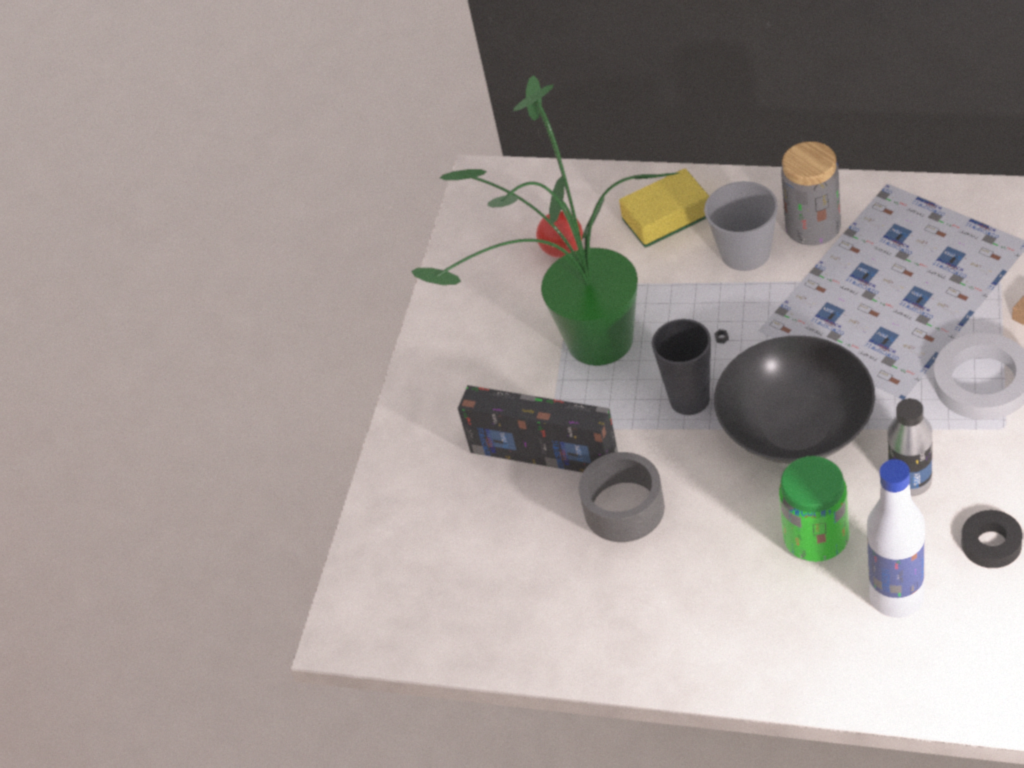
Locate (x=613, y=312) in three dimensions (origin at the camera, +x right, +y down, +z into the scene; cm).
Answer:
(12.2, -8.6, 236.8)

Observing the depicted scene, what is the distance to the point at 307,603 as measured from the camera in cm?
338.5

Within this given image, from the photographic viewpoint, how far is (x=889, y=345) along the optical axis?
2406 millimetres

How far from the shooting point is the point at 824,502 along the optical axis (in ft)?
7.03

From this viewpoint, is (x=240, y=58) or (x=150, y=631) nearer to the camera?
(x=150, y=631)

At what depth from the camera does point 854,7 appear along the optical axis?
264.0 cm

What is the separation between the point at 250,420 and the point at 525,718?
0.85 metres

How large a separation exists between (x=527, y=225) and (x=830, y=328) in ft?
1.47

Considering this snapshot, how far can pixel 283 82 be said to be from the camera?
168.00 inches

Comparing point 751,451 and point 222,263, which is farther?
point 222,263

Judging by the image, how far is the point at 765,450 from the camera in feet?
7.62

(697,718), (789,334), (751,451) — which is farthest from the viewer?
(789,334)

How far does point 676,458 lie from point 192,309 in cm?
175.2

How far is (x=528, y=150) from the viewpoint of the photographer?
2991 millimetres

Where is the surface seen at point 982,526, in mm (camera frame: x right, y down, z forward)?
(527, 160, 2202)

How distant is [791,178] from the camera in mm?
2448

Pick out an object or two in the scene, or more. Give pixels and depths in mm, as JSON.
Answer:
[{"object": "bowl", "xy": [794, 398], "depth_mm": 2373}, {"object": "sponge", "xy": [664, 207], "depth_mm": 2562}]

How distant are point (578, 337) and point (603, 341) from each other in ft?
0.10
